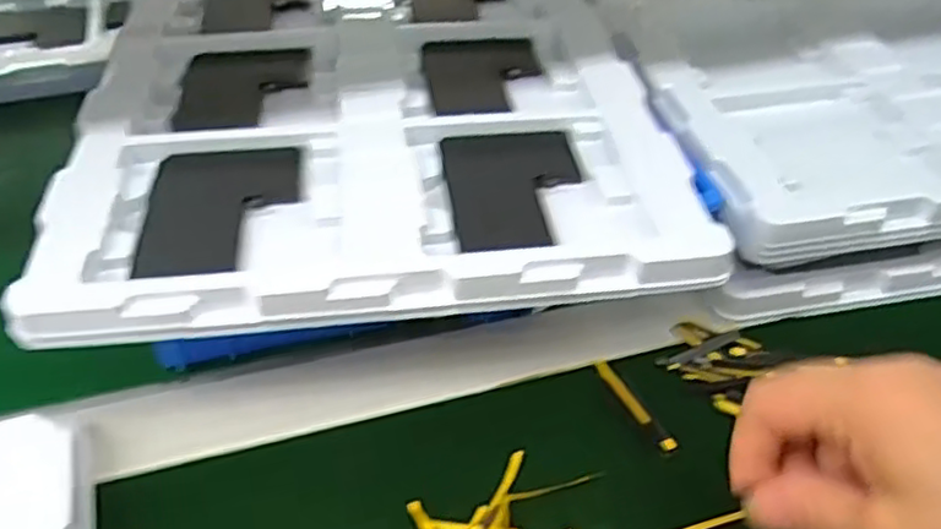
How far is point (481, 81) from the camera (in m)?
0.419
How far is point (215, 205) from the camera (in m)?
0.331
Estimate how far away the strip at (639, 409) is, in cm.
34.0
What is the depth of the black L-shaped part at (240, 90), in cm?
40.3
